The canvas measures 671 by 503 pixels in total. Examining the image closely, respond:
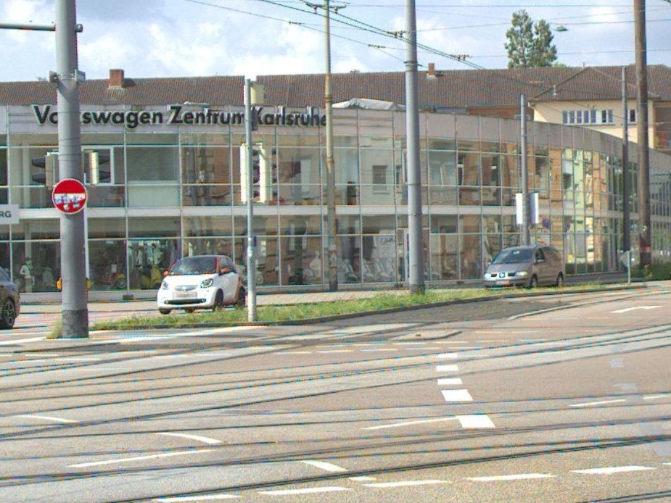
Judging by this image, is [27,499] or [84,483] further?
[84,483]

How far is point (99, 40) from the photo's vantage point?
42.6m

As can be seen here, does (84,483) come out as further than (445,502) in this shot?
Yes

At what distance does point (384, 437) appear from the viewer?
1892 cm

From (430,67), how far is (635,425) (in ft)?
147

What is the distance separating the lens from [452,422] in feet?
66.4

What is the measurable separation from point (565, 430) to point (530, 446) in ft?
4.60

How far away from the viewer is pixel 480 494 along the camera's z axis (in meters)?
14.2

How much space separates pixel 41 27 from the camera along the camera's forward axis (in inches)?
1681

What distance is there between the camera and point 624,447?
17453 mm

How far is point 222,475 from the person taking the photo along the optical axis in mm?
15736

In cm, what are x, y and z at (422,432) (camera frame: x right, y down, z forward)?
(67, 138, 1914)

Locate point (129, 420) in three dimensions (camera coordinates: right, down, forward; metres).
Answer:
(-1.79, 1.45, 21.48)

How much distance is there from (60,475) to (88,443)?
2.65 metres

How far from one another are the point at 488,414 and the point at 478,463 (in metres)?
4.46

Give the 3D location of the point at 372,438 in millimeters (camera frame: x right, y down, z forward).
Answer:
(279, 1392, 18589)

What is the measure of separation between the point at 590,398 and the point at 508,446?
213 inches

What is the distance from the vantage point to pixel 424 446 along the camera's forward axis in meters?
17.7

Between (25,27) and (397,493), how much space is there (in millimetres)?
29312

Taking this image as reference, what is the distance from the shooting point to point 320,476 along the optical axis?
1548cm
